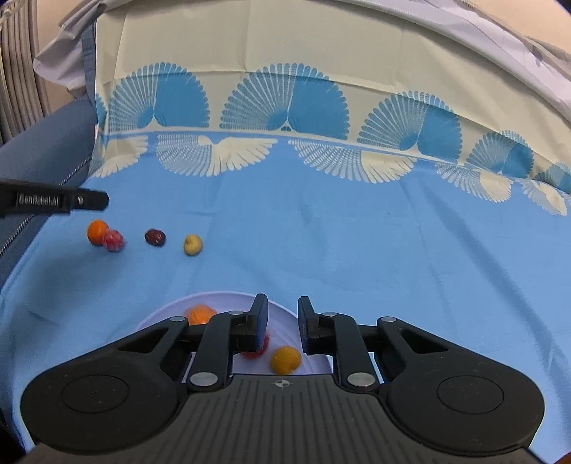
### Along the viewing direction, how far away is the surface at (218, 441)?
I'd say 0.038 meters.

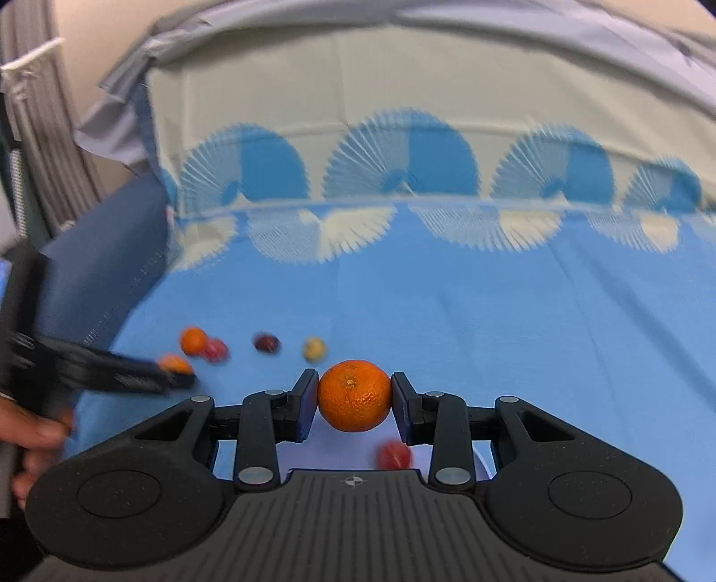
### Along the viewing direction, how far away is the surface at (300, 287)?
I'd say 0.466 meters.

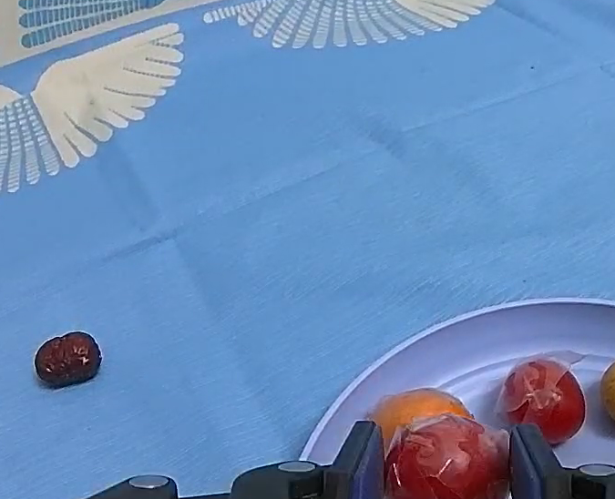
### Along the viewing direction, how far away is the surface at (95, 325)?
I'd say 0.324 meters.

